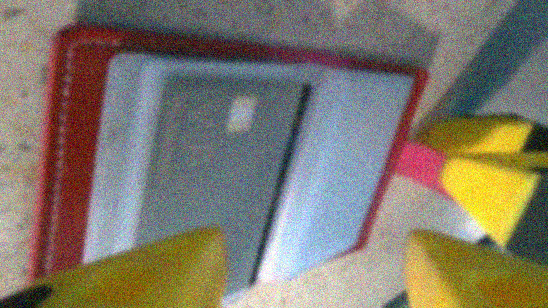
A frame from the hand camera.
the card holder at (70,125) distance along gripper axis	0.6 centimetres.
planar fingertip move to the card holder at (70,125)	Left 5.4 centimetres, then up 3.0 centimetres.
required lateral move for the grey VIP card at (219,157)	Left.
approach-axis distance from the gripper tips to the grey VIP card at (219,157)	2.8 centimetres.
